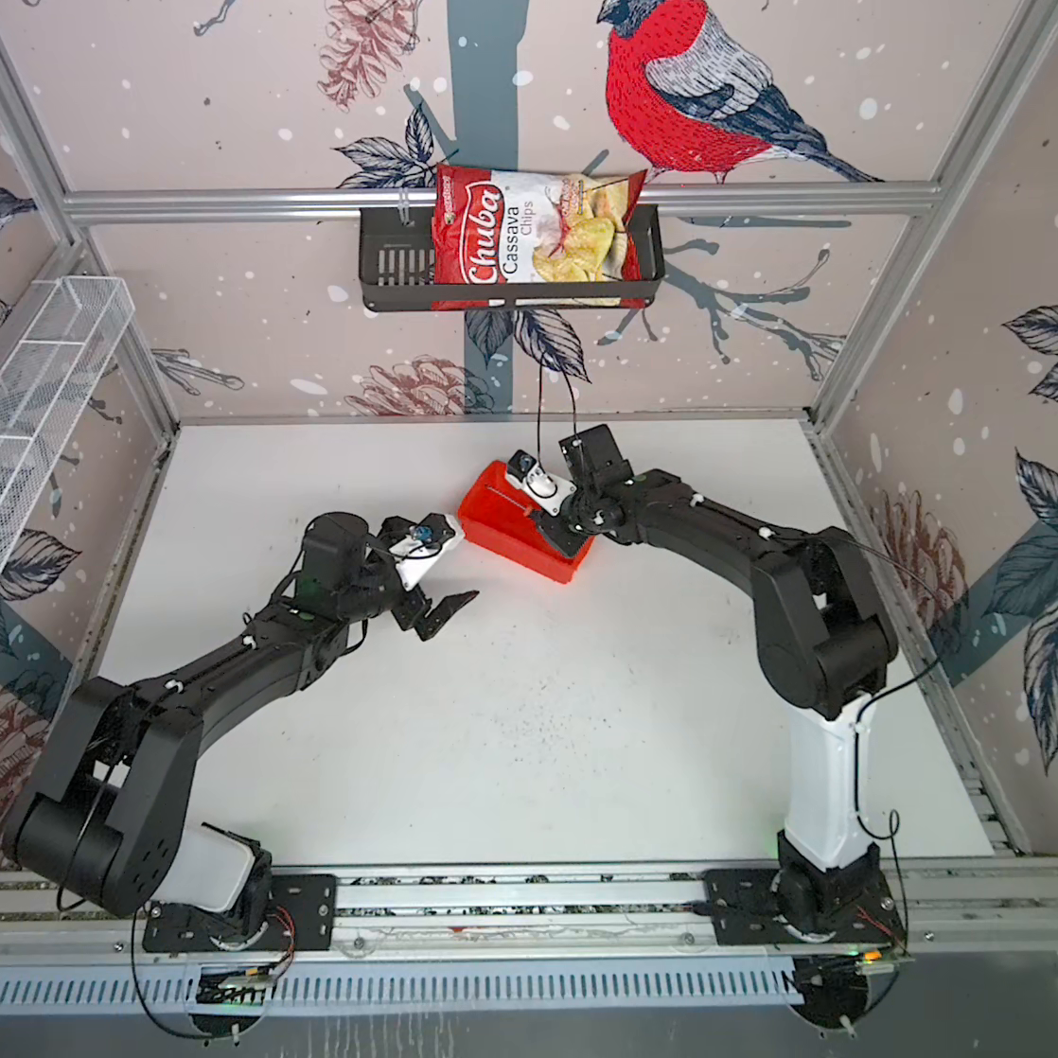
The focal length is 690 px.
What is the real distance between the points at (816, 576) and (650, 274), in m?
0.496
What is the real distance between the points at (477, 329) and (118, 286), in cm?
53.7
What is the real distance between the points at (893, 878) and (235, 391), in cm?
116.7
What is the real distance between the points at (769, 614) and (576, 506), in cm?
33.5
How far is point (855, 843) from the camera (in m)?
0.629
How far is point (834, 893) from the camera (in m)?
0.647
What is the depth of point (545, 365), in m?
1.207
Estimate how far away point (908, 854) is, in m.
0.787
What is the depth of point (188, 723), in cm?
46.3
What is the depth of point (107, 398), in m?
1.086
